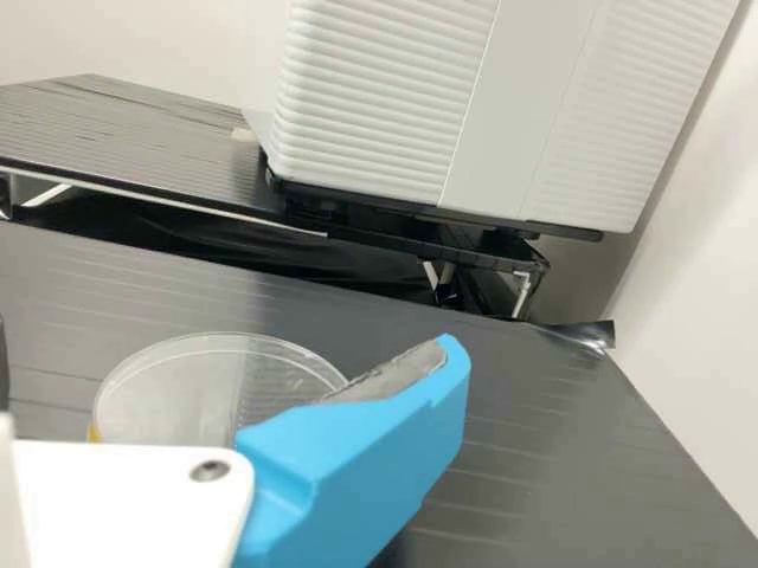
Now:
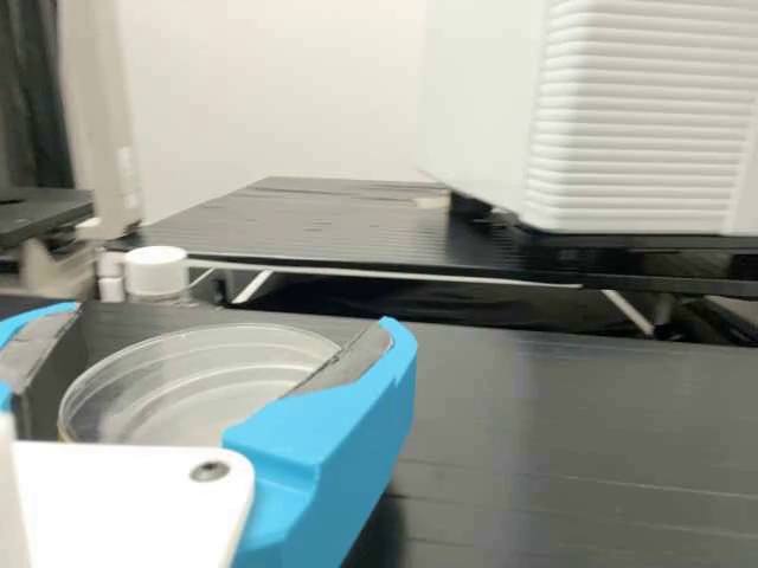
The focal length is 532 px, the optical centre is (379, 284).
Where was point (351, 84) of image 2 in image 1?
out of view
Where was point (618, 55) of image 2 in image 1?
[351, 19]
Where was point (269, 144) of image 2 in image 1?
[104, 41]
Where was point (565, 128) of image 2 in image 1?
[300, 80]
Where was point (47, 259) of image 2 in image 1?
out of view
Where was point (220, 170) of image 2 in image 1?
[45, 59]
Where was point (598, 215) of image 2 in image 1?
[328, 170]
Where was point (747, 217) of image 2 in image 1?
[457, 194]
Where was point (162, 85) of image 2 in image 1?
out of view
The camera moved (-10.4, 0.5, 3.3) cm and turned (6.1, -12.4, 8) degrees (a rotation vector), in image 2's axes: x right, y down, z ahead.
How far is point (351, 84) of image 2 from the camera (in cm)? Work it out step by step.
In image 1: out of view, so can't triangulate
Depth ~ 102.0 cm
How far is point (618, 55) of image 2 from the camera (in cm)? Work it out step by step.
In image 1: (351, 19)
Lens distortion: small
Without the rotation = (351, 19) rotated by (-6.1, 12.4, -8) degrees = (434, 84)
Parallax in x = 434 - 618 = -184 px
Pixels from centre = 434 - 379 = 55 px
Depth = (focal length * move right - pixels from centre * move ahead) / parallax = (532 * (-10.4) - 55 * 3.3) / (-184) = (-5532.8 - 181.5) / (-184) = -5714.3 / (-184) = 31.1 cm
